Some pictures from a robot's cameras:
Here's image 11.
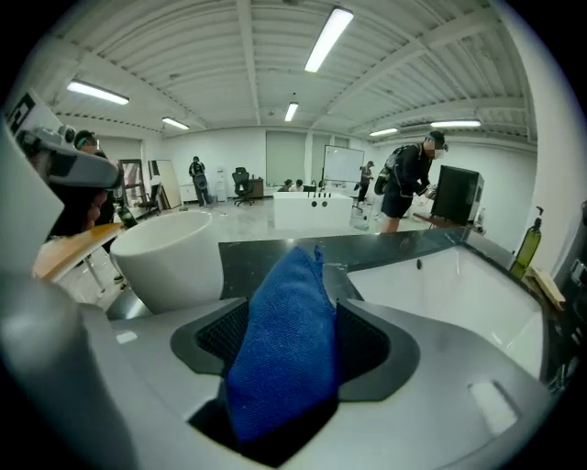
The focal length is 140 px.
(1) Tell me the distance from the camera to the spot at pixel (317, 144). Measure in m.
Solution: around 4.49 meters
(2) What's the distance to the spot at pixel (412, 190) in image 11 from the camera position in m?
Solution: around 1.19 meters
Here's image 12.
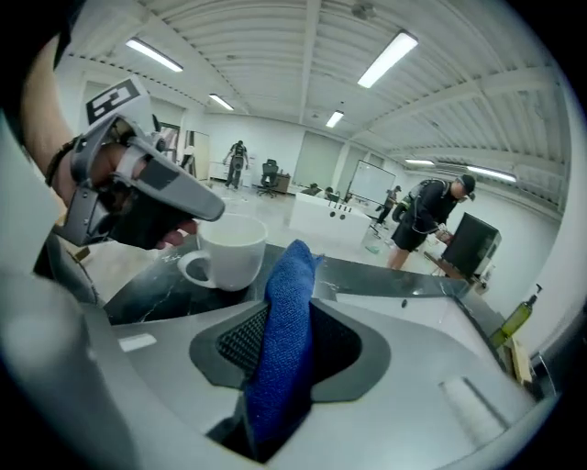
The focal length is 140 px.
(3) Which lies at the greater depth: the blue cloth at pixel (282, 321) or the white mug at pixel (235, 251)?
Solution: the white mug
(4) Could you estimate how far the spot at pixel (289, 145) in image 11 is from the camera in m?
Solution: around 4.34 meters
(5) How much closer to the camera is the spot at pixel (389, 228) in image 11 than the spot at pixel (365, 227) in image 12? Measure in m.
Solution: 0.86 meters
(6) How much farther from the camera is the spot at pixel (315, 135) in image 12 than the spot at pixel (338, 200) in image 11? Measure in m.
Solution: 1.74 meters
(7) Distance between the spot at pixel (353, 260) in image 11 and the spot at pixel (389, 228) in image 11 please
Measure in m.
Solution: around 1.80 meters
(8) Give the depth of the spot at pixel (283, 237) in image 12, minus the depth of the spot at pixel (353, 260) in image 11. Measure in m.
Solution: 2.07 meters
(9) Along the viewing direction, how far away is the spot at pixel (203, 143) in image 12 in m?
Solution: around 3.85 meters
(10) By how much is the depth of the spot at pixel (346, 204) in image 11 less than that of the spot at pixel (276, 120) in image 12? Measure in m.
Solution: 1.52 meters
